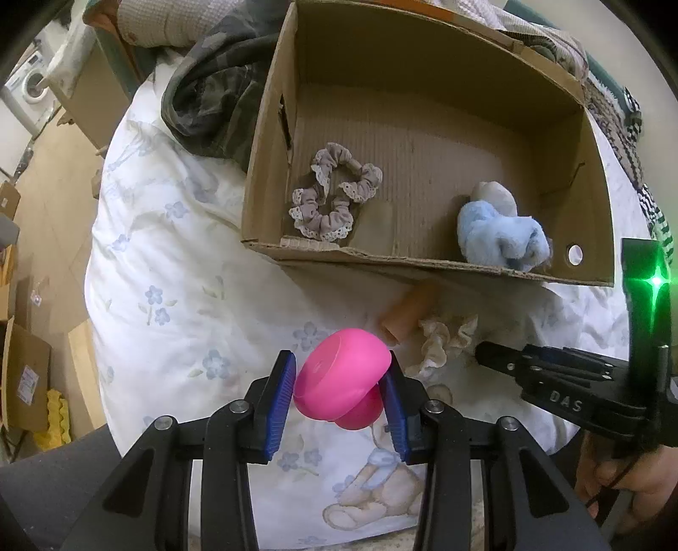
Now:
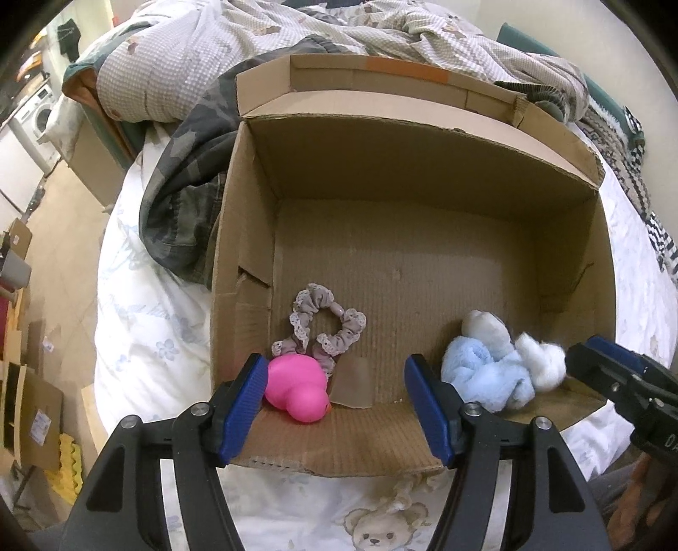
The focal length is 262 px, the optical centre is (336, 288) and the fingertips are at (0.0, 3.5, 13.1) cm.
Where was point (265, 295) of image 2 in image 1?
[287, 153]
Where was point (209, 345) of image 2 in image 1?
[223, 204]
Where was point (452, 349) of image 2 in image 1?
[466, 208]
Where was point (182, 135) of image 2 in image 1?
[213, 34]
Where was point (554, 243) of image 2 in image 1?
[550, 149]
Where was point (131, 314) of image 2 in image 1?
[139, 189]
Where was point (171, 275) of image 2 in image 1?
[186, 152]
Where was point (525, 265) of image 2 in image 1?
[524, 166]
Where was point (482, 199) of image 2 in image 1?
[483, 100]
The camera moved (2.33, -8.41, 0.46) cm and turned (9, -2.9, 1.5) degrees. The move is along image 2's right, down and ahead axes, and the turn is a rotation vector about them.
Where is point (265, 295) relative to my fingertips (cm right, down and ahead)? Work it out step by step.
Match in image 1: (287, 153)
Lens distortion: too large to triangulate
Depth ≈ 19.2 cm
Right of the camera ≈ -5.4 cm
Down from the camera ≈ 0.6 cm
Offset = (right, down, depth) − fingertips = (-5.4, 0.6, 19.2) − (0.0, 3.5, 13.1) = (-5.4, -2.9, 6.1) cm
Between the fingers? no
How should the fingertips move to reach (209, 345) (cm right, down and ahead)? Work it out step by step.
Match in image 1: (223, 204)
Lens distortion: too large to triangulate
Depth ≈ 20.1 cm
Right of the camera ≈ -10.9 cm
Down from the camera ≈ 4.9 cm
Offset = (right, down, depth) − fingertips = (-10.9, 4.9, 20.1) − (0.0, 3.5, 13.1) = (-10.9, 1.4, 7.0) cm
Between the fingers? no
